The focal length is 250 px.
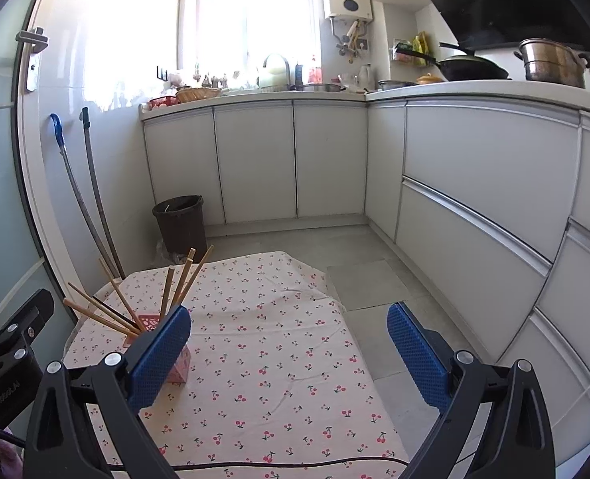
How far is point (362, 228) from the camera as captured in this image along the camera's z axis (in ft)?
4.741

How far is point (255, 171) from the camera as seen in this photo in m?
1.234

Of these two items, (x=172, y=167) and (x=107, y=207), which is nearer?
(x=107, y=207)

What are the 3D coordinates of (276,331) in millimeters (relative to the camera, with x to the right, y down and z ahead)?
(-34, 173, 441)

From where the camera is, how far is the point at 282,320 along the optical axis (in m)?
0.468

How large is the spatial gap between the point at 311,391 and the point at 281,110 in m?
1.180

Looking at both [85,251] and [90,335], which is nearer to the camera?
[90,335]

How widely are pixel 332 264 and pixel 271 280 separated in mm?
592

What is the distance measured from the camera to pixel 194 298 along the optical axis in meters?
0.514

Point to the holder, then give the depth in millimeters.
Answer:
(150, 321), 342 millimeters

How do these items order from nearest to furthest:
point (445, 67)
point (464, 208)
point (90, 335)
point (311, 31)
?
point (90, 335) → point (464, 208) → point (445, 67) → point (311, 31)

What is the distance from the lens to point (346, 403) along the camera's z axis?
0.973 ft

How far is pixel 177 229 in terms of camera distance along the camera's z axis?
102.2cm

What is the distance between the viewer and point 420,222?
861mm

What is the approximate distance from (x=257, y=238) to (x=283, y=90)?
3.180 feet

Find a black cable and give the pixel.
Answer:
(262, 464)

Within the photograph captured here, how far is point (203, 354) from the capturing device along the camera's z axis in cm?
38.5

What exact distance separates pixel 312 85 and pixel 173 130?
80.9 centimetres

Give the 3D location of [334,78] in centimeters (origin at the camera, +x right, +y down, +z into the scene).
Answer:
(29.2, -116.4, 149.5)
